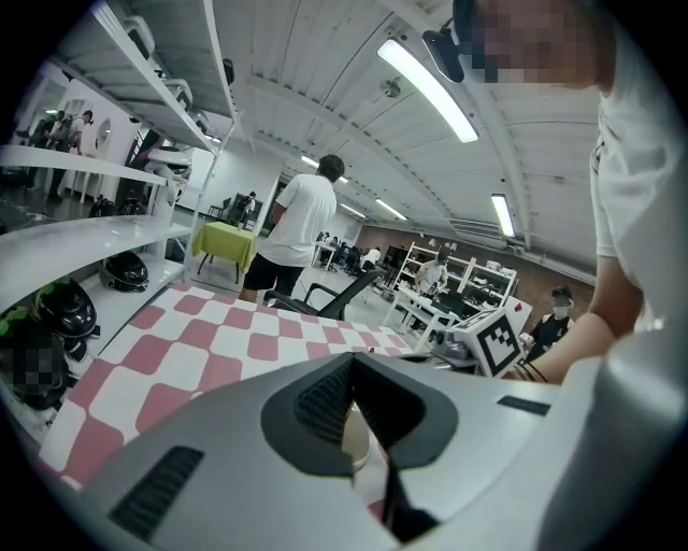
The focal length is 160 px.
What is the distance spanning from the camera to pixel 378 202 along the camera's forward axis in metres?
4.311

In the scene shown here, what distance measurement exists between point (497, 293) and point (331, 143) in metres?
4.545

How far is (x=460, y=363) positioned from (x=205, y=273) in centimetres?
264.8

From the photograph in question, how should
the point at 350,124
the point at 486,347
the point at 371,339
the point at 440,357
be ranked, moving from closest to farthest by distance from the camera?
the point at 486,347 → the point at 440,357 → the point at 371,339 → the point at 350,124

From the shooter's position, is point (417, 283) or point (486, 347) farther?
point (417, 283)

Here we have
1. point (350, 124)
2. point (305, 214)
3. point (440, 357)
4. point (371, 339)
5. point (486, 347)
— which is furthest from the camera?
point (350, 124)

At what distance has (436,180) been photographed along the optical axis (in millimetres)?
2628

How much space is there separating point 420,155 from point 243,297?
3.109 m

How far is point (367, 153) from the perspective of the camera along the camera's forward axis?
8.939 ft

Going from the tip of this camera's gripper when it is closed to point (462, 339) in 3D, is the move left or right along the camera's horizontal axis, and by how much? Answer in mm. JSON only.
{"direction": "right", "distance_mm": 133}

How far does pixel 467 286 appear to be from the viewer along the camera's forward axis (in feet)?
10.433

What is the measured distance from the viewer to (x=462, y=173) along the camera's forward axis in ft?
6.765

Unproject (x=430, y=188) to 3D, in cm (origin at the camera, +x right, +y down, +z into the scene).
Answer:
(179.5, -185.6, 304.0)

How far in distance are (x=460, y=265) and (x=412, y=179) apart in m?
2.414

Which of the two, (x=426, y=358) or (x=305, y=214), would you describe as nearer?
(x=426, y=358)

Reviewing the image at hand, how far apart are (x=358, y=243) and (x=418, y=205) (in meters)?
2.237

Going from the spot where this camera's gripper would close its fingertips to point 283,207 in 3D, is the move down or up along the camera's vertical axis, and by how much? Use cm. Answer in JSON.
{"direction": "up", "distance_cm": 51.8}

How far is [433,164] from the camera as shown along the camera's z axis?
2.225 metres

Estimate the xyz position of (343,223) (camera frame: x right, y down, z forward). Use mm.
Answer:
(-114, -1601, 4898)

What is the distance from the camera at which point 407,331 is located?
2.888 m

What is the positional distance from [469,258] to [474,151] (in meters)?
2.912

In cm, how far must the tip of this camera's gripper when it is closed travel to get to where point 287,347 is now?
30.3

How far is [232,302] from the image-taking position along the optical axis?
399mm

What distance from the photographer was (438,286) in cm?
261.6

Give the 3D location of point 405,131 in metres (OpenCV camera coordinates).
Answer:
(0.841, -2.054, 1.808)

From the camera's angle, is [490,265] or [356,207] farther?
[356,207]

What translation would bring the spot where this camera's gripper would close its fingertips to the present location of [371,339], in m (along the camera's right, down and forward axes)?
(0.077, 0.174, 0.435)
